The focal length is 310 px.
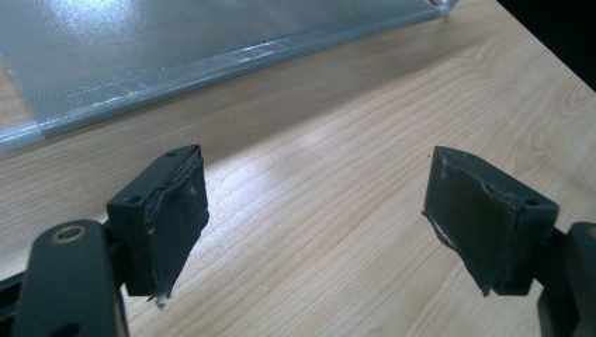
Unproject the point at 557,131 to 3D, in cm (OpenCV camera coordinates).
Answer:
(30.5, -4.4, 35.6)

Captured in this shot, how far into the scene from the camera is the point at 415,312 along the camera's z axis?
192mm

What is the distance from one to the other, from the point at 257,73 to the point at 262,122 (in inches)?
1.87

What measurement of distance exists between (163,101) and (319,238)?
0.136 meters

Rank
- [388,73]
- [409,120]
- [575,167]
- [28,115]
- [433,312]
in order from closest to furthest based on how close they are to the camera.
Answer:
[28,115]
[433,312]
[409,120]
[388,73]
[575,167]

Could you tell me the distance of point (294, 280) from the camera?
177mm

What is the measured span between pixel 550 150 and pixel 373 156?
0.769 feet

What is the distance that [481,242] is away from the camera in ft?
0.268

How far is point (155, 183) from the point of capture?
0.077 m

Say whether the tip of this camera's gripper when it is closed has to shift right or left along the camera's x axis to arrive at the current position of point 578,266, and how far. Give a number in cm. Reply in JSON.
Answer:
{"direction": "right", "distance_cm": 5.0}

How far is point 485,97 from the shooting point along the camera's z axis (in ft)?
1.108

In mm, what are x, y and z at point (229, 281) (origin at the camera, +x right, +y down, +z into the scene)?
(-37, 61, 165)

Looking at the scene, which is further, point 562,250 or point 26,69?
point 26,69

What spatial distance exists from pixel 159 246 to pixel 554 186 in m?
0.371

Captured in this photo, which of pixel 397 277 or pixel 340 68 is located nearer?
pixel 397 277

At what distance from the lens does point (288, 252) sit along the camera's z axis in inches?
7.24

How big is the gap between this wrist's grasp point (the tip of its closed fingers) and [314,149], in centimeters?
11.8

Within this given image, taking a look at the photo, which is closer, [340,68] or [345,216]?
[345,216]

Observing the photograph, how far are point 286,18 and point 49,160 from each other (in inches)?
8.51

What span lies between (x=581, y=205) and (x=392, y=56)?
0.791ft

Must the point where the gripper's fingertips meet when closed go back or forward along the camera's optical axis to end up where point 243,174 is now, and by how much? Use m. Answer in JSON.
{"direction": "forward", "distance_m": 0.090}

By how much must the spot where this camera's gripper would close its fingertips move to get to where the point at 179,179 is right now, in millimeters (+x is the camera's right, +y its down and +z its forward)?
(-37, 7, -24)

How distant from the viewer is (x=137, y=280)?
7.3 centimetres

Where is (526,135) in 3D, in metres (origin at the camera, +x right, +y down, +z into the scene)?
(0.249, -0.036, 0.330)

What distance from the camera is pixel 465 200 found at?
87mm

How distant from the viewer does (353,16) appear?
12.57 inches

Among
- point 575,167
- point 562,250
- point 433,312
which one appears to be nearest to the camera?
point 562,250
